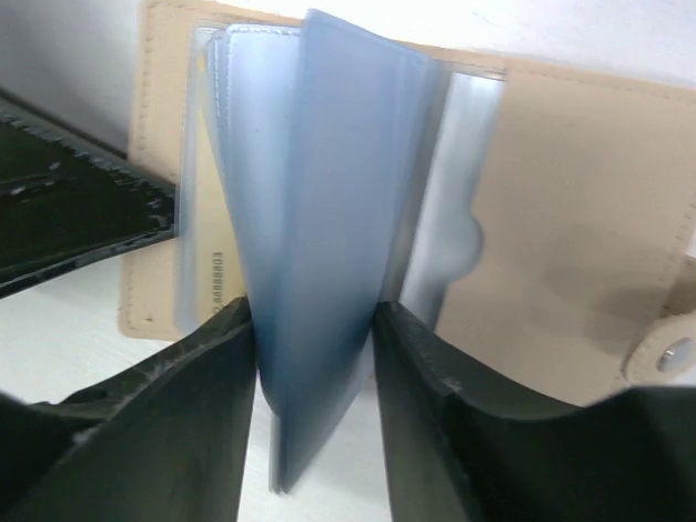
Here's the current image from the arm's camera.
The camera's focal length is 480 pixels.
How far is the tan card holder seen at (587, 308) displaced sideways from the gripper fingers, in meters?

right: 0.084

